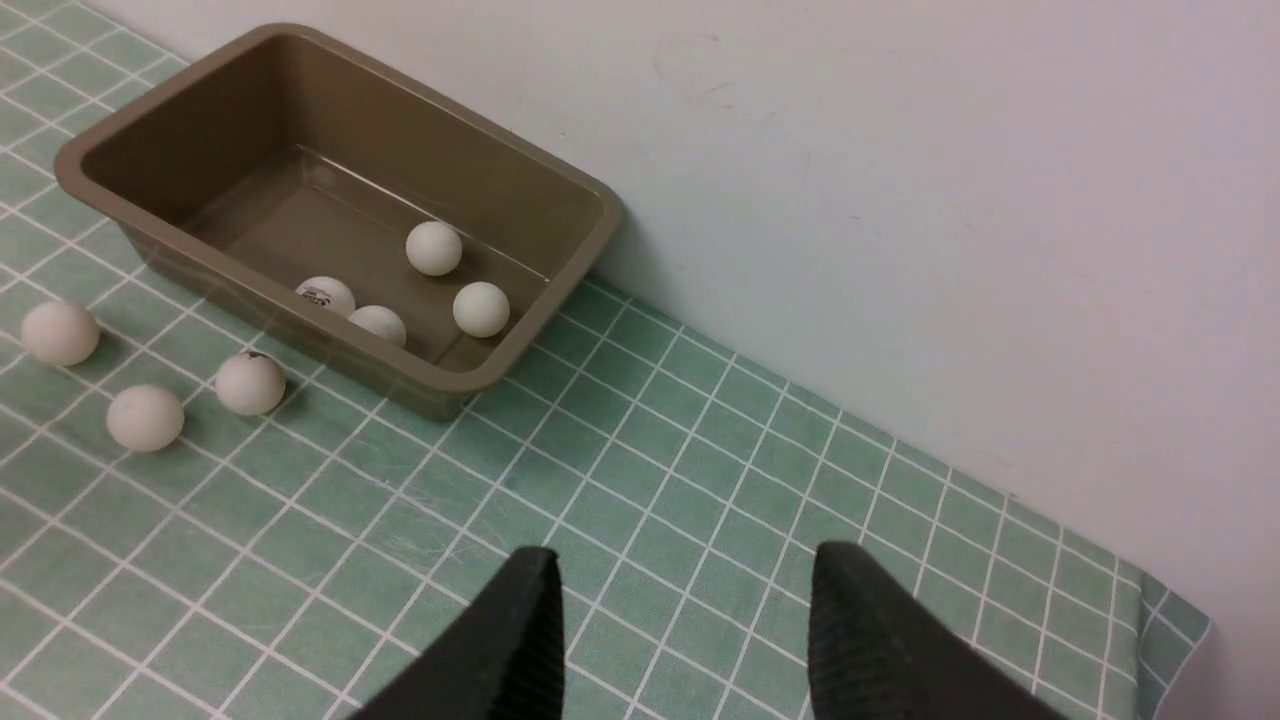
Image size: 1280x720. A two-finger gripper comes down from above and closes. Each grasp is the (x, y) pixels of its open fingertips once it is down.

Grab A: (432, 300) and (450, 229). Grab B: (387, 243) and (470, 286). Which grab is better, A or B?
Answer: B

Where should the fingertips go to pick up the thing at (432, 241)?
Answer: [[385, 244], [478, 279]]

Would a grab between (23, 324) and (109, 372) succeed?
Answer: Yes

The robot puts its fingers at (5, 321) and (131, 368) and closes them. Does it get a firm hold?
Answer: Yes

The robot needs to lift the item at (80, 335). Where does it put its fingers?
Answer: [[17, 324], [115, 372]]

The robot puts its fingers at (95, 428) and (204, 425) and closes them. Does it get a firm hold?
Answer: Yes

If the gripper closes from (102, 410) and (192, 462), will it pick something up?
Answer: Yes

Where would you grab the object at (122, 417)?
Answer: [[93, 449], [204, 423]]

